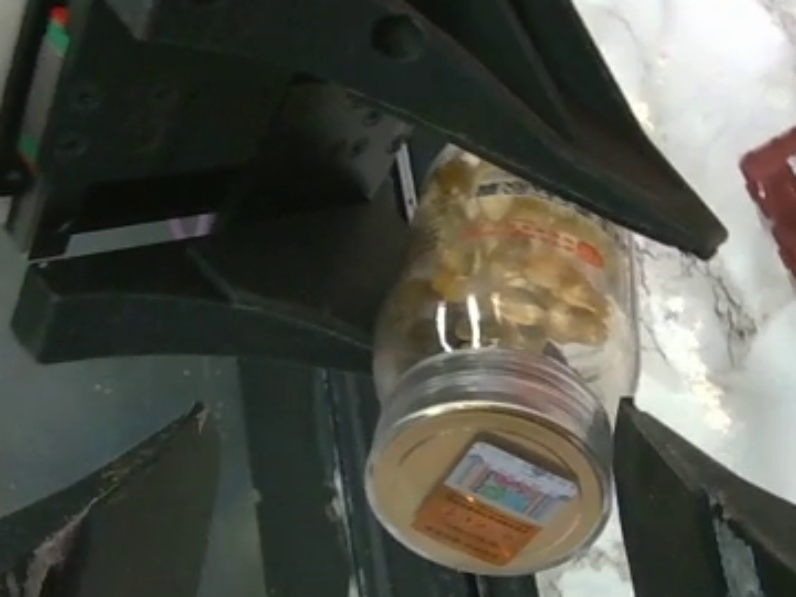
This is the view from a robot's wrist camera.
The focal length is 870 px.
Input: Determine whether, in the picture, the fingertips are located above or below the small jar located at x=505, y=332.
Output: below
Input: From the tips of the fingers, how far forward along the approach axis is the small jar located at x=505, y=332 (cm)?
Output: 0.8
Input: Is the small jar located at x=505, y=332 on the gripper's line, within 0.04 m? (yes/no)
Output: yes
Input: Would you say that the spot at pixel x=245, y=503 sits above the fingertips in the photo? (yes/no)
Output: no
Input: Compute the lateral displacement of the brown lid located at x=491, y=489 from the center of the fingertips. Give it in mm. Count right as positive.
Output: 13
